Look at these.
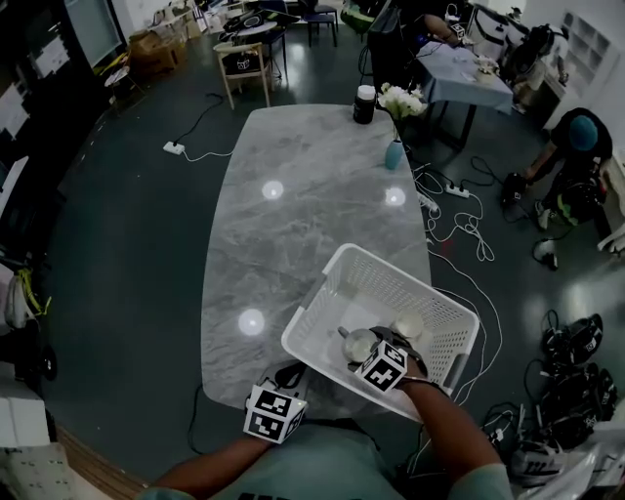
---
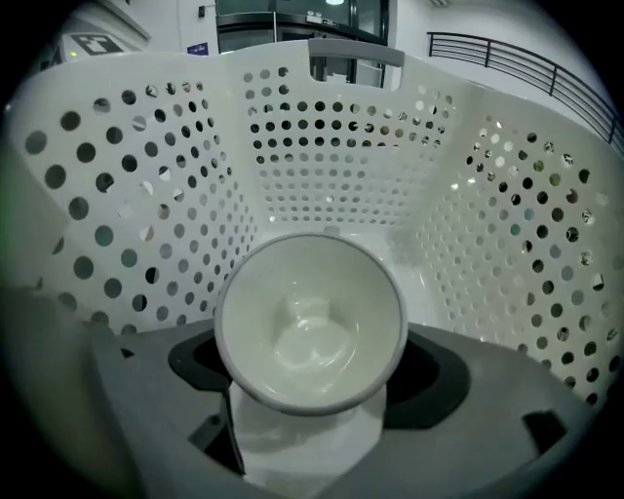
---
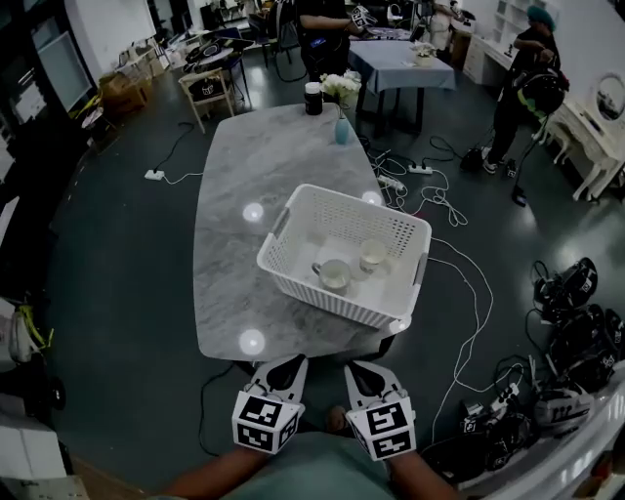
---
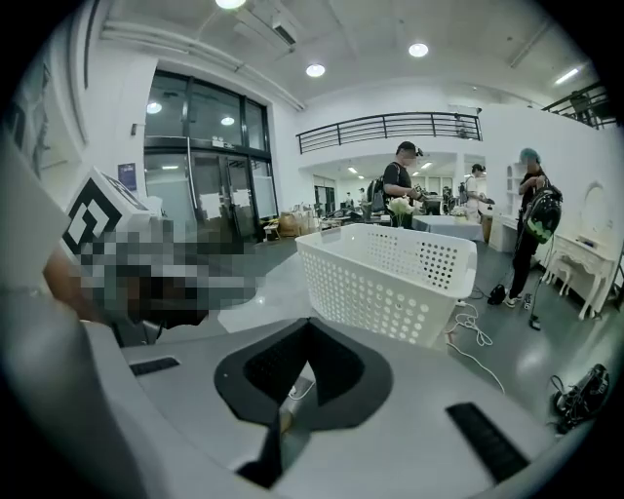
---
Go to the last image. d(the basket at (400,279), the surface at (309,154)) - 5905mm
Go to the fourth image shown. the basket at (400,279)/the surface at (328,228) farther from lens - the surface at (328,228)
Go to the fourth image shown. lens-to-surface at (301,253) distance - 361mm
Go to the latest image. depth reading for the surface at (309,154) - 4915mm
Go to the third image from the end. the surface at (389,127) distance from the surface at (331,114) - 56mm
